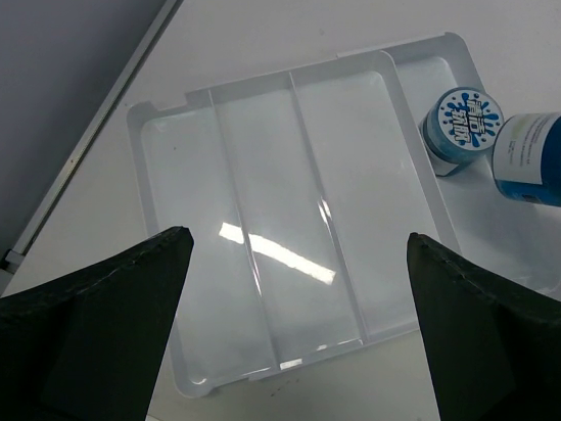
the round blue white-topped roll near (x=461, y=127) width estimate = 7.1 cm
3D dist the round blue white-topped roll near (x=461, y=127) to the white tray near (x=295, y=173) = 15.9 cm
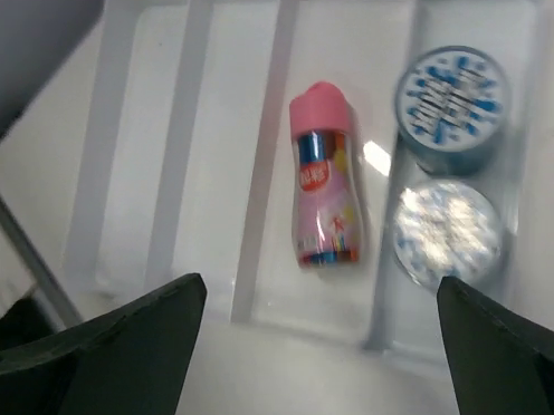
the pink-capped cylinder near (x=327, y=230) width estimate = 3.9 cm
3D dist the pink-capped cylinder near (x=327, y=230) to the round blue white-topped roll near (x=454, y=93) = 11.3 cm
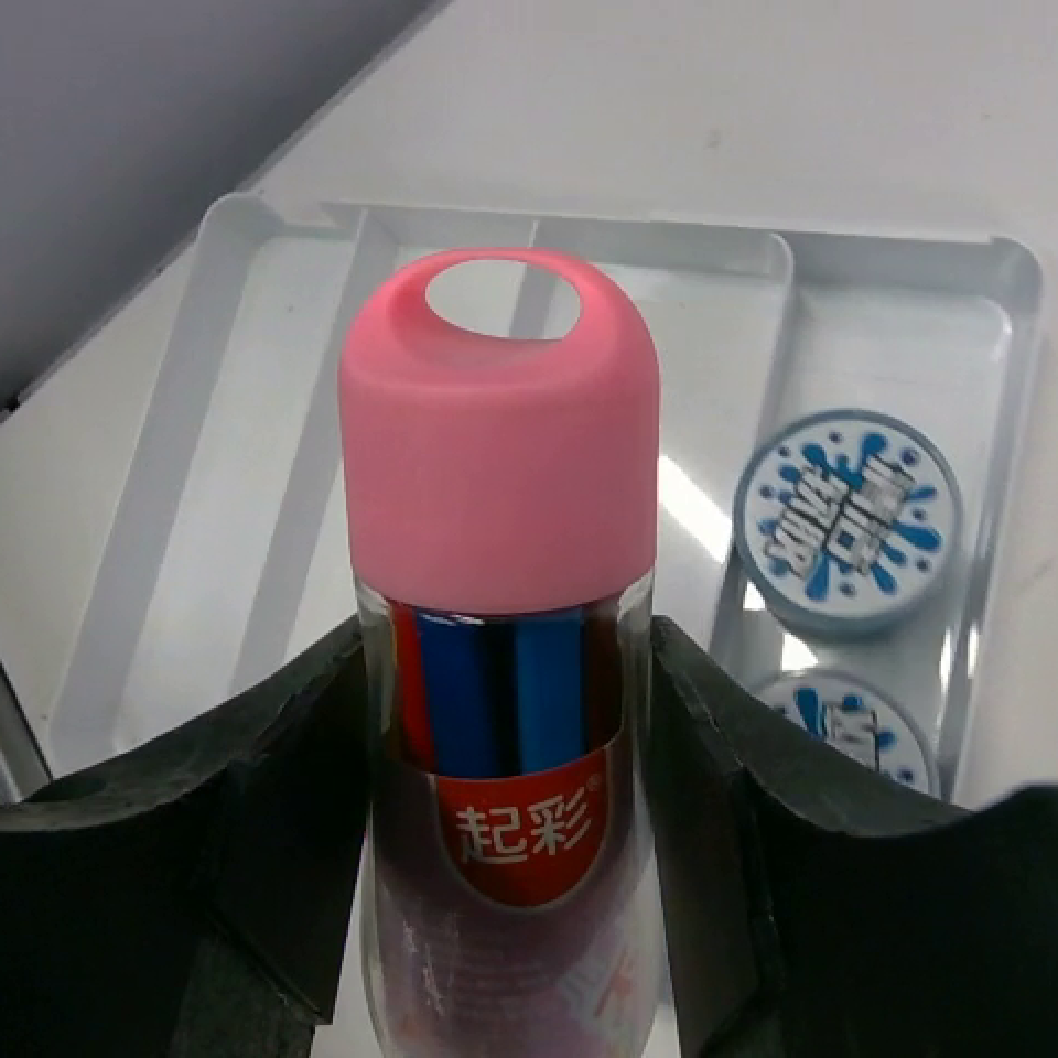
3D dist the round blue white-topped roll near (x=847, y=512) to the pink-capped cylinder near (x=499, y=452) = 17.7 cm
